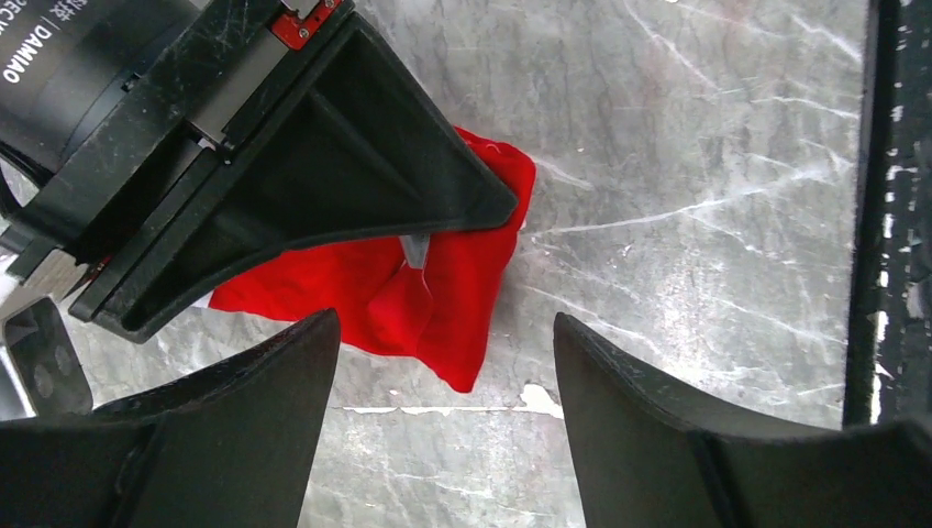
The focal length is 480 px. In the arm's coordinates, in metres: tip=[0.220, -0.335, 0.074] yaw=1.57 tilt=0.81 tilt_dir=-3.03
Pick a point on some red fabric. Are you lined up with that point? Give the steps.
Red fabric: at (415, 312)
Where the gripper would land if it went straight down: (454, 311)
Offset right in the image: about -0.016 m
Offset up in the image: about -0.002 m
Image right, in the arm's axes = (cos(yaw), sin(yaw)) = (cos(1.57), sin(1.57)) = (0.001, 1.000)
Image up, in the arm's axes = (-sin(yaw), cos(yaw)) = (-1.000, 0.001)
Move = offset right * image right + offset up * image up = -0.016 * (0.001, 1.000) + (-0.002) * (-1.000, 0.001) = (0.002, -0.016) m
Goal = tip + move = (0.220, -0.335) + (0.002, -0.016) = (0.222, -0.351) m
Distance to move = sqrt(0.002^2 + (-0.016)^2) = 0.016 m
Lined up (within 0.02 m)? 0.016 < 0.02, so yes
